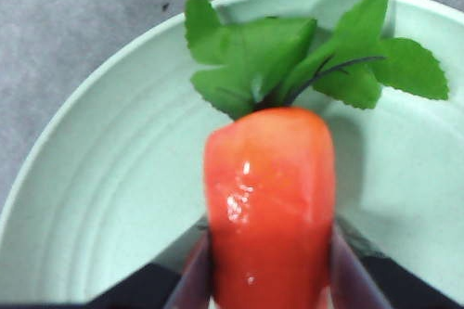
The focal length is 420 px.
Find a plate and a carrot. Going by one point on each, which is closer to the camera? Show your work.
Plate: pixel (451, 183), depth ≈ 14.0 cm
Carrot: pixel (269, 161), depth ≈ 11.0 cm
Depths: 11.0 < 14.0
Closer to the camera: carrot
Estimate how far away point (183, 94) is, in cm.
16.3
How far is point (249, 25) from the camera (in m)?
0.135
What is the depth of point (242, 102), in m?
0.130
